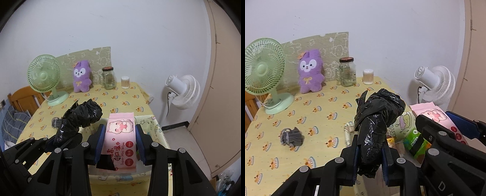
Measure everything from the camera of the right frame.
Query: How far does the purple plush toy at pixel x=310, y=72 lie from the point of view of this shot? Measure in cm.
Result: around 51.1 centimeters
Query: So how far away from us is point x=411, y=48 in this picture? Measure in cm.
Result: around 69.6 centimeters
Query: i need the depth for the black plastic bag roll at pixel x=376, y=125
Measure in cm.
Result: around 9.2 centimeters
Query: The cotton-swab container at pixel x=367, y=77 and the purple plush toy at pixel x=310, y=72: distance? Measure in cm.
Result: around 28.9 centimeters
Query: Is distance camera to the cotton-swab container at pixel x=367, y=77 smaller than 100 centimeters?
Result: yes
